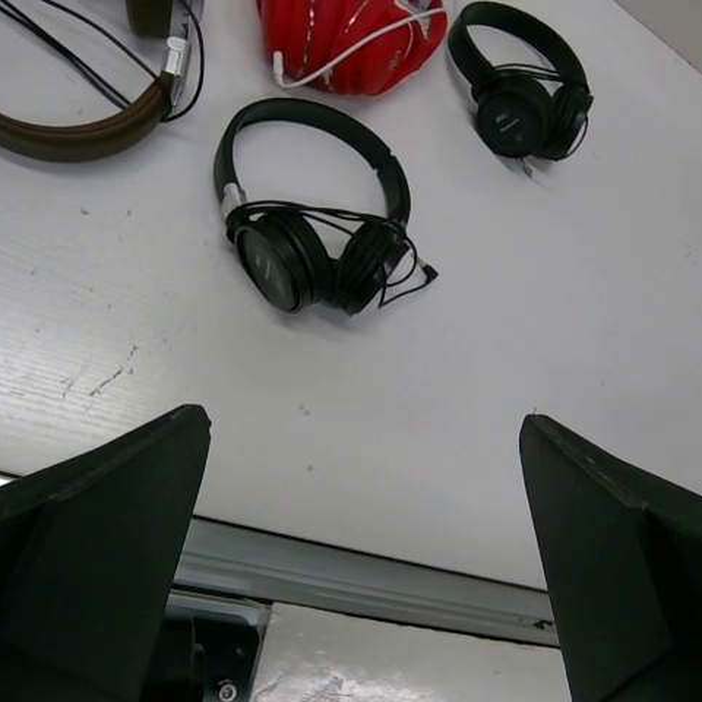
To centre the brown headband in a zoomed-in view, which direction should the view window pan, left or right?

left

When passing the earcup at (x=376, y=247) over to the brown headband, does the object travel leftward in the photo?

yes

